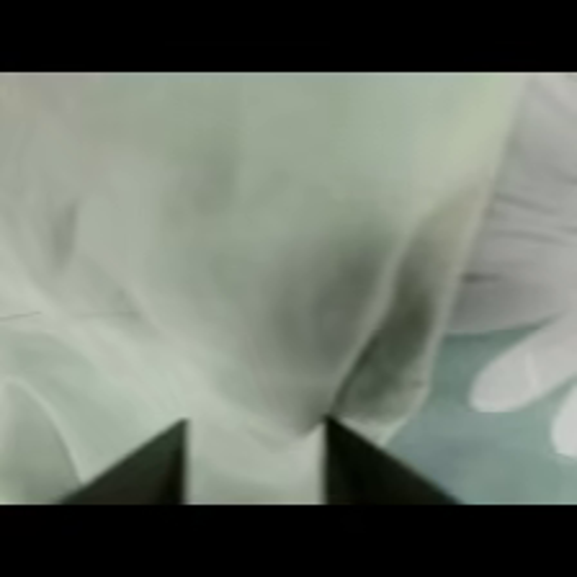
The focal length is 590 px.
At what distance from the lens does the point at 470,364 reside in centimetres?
14.5

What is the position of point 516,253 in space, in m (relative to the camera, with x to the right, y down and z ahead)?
(0.055, -0.014, 0.122)

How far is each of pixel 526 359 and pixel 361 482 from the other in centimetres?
5.0

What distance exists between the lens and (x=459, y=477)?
184mm

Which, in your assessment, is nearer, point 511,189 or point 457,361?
point 511,189

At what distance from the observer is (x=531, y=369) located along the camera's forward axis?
14.6cm

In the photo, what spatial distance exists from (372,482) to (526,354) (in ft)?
0.160

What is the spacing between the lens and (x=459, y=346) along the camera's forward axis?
141mm

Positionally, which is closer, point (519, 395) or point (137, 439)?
point (519, 395)

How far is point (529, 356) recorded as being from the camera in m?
0.143

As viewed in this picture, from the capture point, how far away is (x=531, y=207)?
0.372ft

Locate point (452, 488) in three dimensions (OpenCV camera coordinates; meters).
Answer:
(0.065, 0.054, 0.192)

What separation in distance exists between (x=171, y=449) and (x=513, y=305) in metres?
0.097

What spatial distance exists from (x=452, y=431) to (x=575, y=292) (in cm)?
5.5

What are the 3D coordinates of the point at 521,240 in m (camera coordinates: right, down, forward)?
(0.055, -0.016, 0.119)

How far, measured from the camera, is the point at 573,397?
0.482ft

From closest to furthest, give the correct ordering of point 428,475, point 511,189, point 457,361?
point 511,189
point 457,361
point 428,475

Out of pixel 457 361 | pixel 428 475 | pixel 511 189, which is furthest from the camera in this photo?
pixel 428 475

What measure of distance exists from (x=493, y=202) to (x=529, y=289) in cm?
2.6

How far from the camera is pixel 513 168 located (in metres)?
0.108

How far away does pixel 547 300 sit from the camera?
0.430 ft

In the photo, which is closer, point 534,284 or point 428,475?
point 534,284
